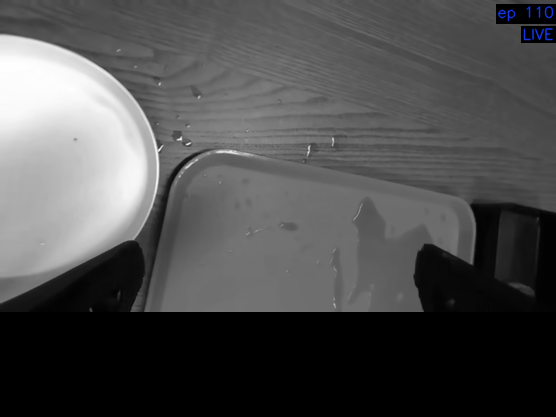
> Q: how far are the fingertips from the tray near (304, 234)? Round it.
9 inches
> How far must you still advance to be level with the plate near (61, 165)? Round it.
5 inches
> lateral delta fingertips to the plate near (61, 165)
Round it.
Left by 7 inches
